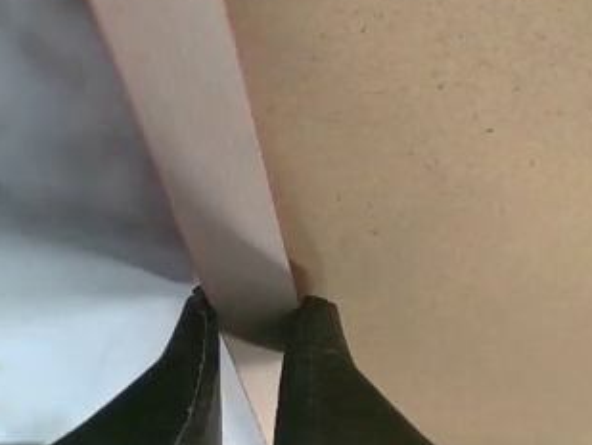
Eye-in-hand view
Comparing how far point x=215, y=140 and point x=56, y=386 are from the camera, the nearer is point x=215, y=140.
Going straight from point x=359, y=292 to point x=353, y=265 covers 0.010 meters.
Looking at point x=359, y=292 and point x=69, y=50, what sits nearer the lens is point x=69, y=50.
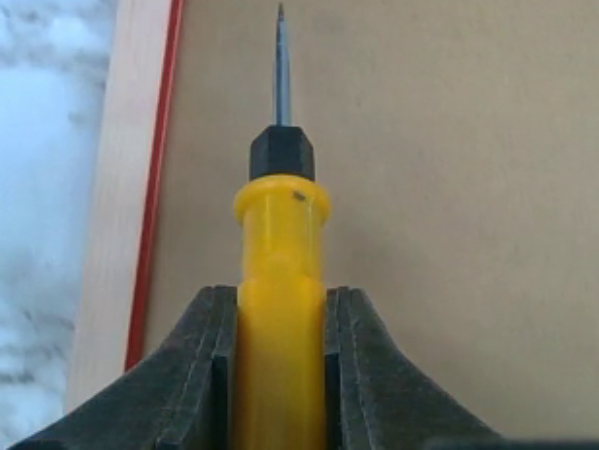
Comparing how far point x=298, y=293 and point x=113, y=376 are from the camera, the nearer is point x=298, y=293.
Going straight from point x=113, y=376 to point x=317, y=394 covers 0.126 meters.
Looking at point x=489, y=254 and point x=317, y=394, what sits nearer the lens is point x=317, y=394.
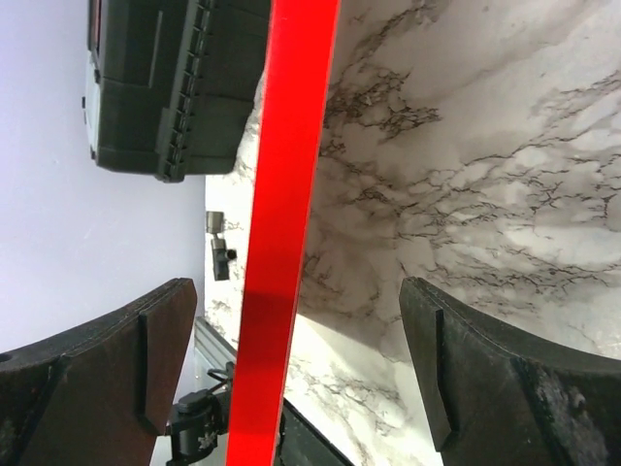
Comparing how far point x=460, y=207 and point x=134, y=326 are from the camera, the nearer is point x=134, y=326.
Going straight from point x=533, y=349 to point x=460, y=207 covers 0.244 meters.
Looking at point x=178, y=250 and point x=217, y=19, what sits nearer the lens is point x=217, y=19.
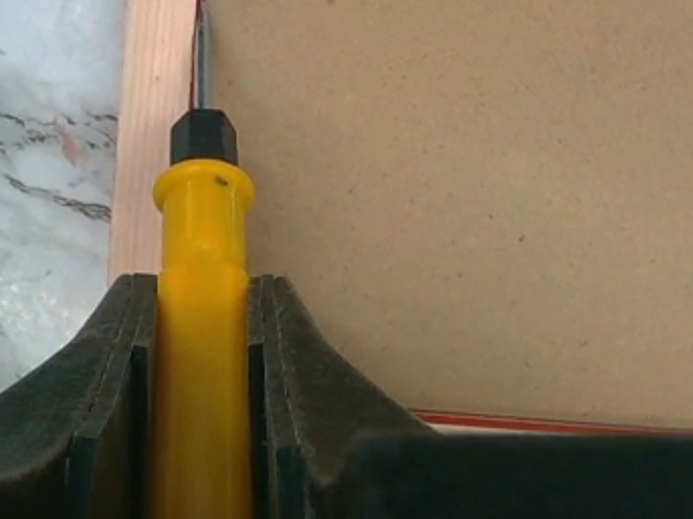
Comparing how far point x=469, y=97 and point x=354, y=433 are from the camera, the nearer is point x=354, y=433.
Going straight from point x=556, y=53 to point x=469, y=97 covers 0.023 meters.
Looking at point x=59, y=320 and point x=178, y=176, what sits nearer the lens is point x=178, y=176.
